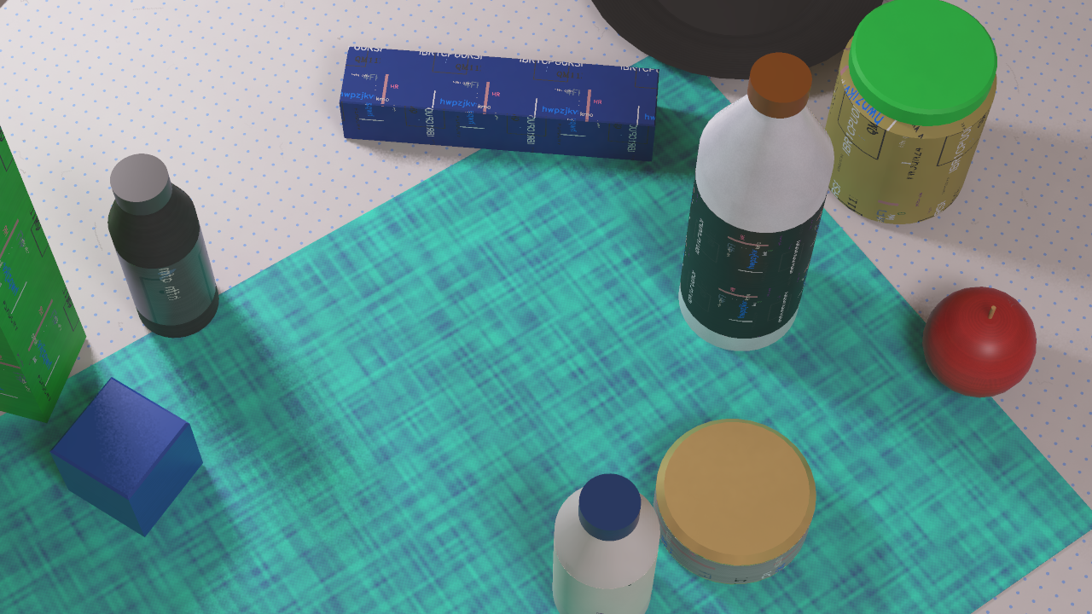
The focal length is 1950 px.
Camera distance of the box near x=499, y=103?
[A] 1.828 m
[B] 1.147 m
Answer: B
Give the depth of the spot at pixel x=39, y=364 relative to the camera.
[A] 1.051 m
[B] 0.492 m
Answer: A
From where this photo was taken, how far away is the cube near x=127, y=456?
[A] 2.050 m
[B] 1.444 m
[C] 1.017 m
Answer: C
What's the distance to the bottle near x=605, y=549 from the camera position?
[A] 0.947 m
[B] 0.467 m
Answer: A
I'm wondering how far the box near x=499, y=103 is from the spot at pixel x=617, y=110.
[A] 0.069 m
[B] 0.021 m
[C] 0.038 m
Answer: A
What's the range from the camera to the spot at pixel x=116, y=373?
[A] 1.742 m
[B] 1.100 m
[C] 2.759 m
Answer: B
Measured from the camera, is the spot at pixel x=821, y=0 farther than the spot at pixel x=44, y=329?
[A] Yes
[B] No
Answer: A
